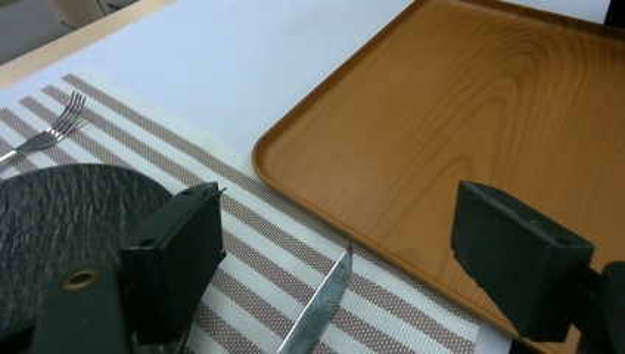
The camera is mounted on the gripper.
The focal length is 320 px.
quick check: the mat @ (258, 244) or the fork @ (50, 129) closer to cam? The mat, it seems.
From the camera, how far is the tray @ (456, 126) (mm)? Somewhere near 284 mm.
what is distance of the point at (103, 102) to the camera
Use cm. The point at (103, 102) sits about 32.4 cm away.
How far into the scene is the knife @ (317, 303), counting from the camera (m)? Estimated at 0.197 m.
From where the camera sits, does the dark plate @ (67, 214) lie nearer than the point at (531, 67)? yes
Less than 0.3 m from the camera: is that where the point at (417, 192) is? yes
